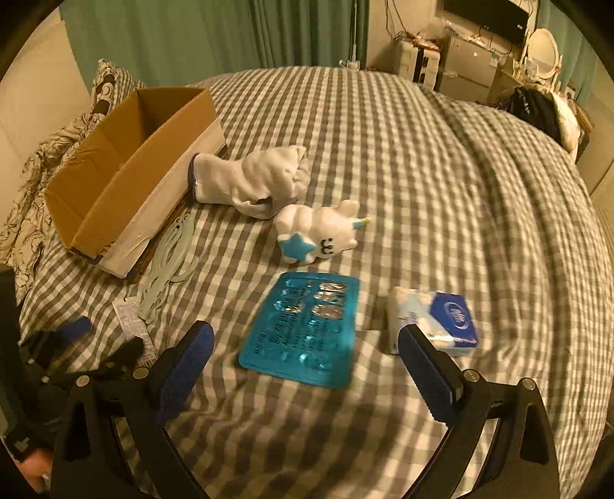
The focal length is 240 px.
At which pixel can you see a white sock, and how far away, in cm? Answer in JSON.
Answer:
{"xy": [249, 180], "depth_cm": 20.1}

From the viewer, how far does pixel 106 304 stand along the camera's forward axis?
197 mm

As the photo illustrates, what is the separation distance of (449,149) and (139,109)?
0.461 m

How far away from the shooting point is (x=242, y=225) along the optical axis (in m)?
0.225

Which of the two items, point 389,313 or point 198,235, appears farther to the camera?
point 198,235

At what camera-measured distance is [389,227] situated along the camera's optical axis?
209 mm

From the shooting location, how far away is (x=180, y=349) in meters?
0.078

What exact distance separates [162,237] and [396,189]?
263 millimetres

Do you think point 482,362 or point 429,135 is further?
point 429,135

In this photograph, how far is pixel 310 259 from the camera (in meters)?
0.196

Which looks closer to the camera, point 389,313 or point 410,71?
point 389,313

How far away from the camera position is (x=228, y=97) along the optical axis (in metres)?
0.349

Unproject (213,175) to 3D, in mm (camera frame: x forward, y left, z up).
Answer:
(211, 92, 79)

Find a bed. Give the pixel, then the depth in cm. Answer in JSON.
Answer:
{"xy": [441, 161], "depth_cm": 24.7}

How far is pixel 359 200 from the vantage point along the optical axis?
224mm

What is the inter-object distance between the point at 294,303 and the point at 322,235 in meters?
0.058

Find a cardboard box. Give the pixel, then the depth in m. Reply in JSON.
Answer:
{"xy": [126, 173], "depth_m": 0.158}

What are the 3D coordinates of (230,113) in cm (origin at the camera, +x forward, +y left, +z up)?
(32.3, 12.6, 23.5)

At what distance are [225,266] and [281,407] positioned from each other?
0.130 metres

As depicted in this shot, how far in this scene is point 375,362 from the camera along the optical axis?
0.147m
